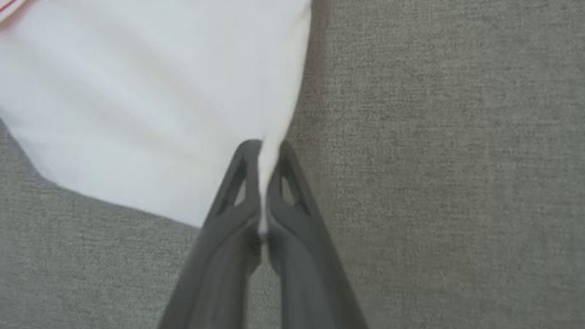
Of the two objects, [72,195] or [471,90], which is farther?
[72,195]

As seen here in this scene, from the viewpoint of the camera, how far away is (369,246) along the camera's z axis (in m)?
0.123

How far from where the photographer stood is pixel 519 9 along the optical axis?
0.117 metres

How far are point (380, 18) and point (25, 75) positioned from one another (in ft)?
0.418

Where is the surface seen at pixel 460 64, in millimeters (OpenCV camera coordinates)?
(49, -29, 119)

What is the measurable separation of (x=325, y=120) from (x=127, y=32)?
0.253 ft

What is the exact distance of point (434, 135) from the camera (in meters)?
0.118

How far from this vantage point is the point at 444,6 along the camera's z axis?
0.403ft

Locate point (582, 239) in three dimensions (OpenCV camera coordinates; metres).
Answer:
(0.074, 0.019, 0.110)

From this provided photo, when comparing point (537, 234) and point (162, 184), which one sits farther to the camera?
point (162, 184)

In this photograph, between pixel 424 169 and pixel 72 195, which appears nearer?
pixel 424 169

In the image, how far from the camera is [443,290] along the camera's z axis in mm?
119

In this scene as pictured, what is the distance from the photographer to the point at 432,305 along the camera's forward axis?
12.0 cm

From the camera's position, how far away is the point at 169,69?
13.6 cm

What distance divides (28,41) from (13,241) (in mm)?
75

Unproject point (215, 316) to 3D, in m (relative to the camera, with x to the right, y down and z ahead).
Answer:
(-0.011, 0.022, 0.063)

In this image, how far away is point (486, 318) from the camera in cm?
11.7

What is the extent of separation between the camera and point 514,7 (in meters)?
0.118

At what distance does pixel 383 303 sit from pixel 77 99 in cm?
12.0

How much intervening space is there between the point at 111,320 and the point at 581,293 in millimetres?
141

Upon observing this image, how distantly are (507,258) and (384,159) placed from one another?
0.132 ft
